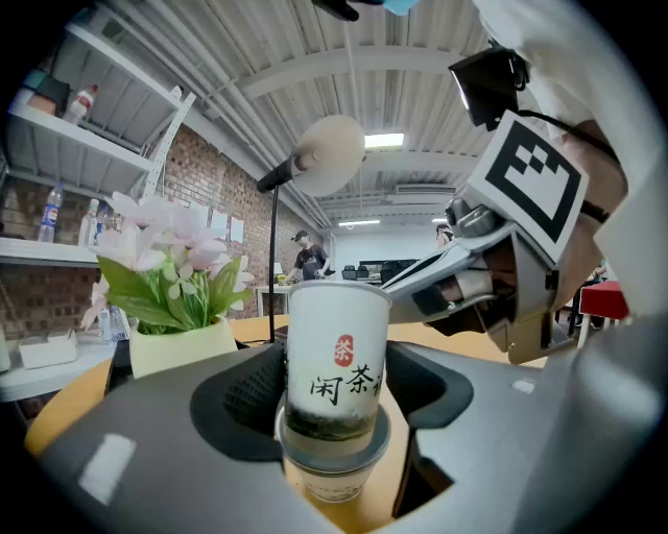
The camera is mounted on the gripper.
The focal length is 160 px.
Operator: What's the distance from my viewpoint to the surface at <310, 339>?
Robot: Somewhere near 0.067 metres.
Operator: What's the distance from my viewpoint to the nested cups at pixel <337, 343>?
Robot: Somewhere near 0.063 metres.
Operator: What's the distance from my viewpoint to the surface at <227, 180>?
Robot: Somewhere near 1.501 metres.
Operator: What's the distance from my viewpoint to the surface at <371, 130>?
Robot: Somewhere near 1.817 metres.
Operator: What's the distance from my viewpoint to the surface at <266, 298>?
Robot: Somewhere near 2.228 metres.
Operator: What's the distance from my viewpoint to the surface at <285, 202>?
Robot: Somewhere near 2.964 metres.
